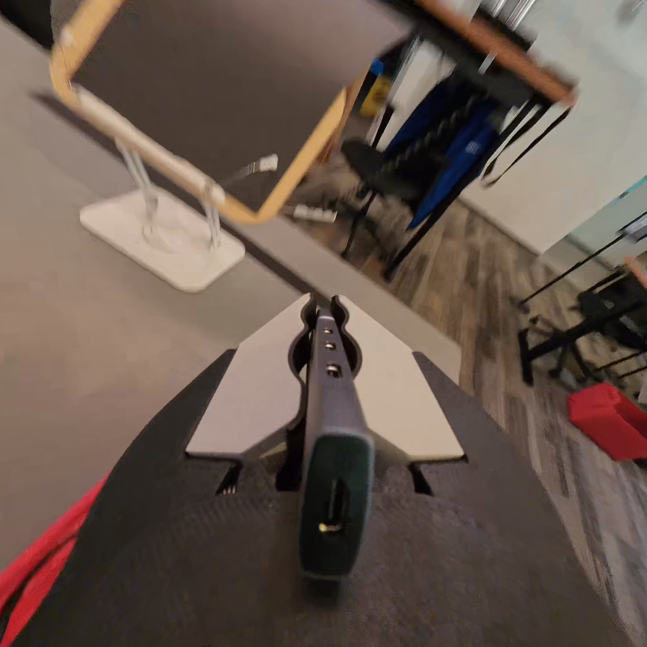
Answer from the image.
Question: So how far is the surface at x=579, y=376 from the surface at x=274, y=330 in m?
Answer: approx. 3.31 m

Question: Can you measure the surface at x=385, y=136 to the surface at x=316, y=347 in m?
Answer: approx. 4.28 m

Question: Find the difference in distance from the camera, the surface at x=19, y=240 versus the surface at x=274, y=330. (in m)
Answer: approx. 0.28 m

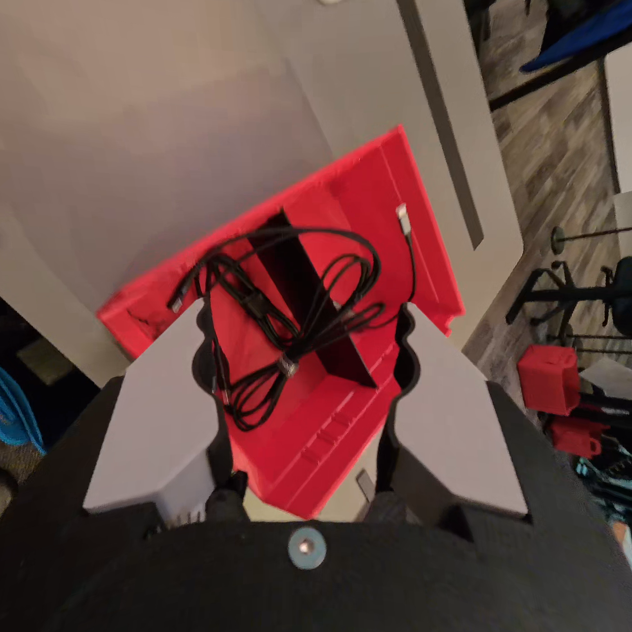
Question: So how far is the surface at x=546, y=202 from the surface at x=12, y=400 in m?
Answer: approx. 3.38 m

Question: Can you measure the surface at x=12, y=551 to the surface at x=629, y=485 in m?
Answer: approx. 4.54 m

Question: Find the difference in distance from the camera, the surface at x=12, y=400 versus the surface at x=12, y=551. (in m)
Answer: approx. 0.46 m

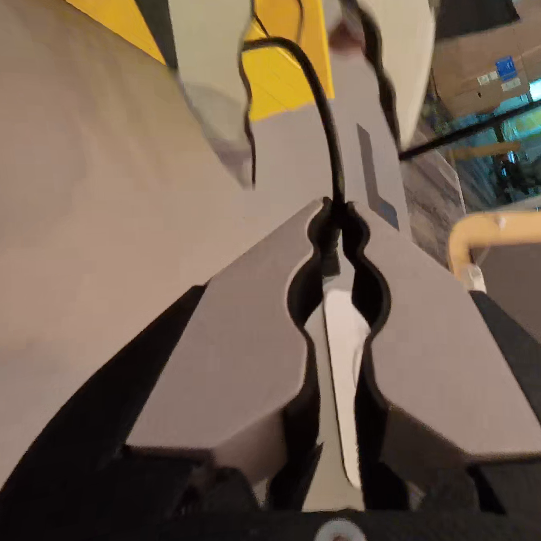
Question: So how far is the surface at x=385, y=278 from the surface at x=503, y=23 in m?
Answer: approx. 1.30 m

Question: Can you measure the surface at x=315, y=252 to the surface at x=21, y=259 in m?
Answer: approx. 0.24 m

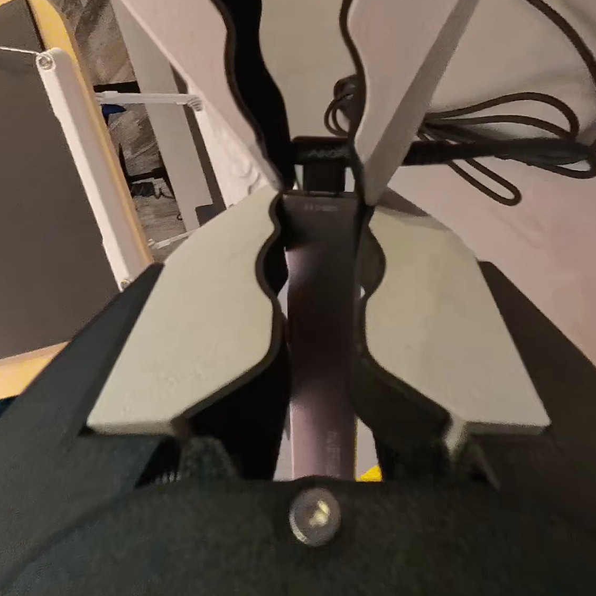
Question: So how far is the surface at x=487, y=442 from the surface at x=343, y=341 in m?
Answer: approx. 0.06 m

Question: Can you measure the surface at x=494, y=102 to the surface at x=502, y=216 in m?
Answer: approx. 0.07 m

